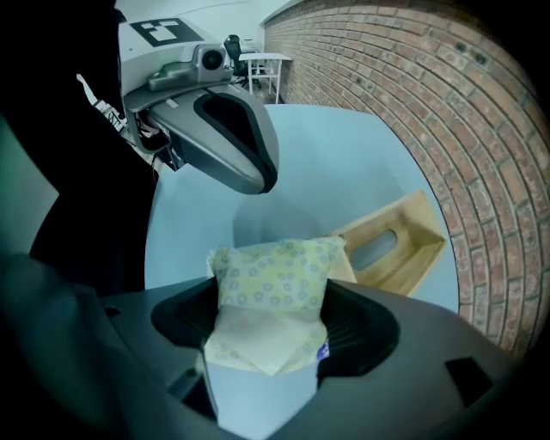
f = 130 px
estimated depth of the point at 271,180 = 10.2 cm
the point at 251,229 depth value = 20.6 cm
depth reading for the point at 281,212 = 21.8 cm
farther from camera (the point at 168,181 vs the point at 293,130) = the point at 293,130
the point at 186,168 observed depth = 24.6 cm
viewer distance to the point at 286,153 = 26.7 cm
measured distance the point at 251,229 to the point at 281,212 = 5.7 cm
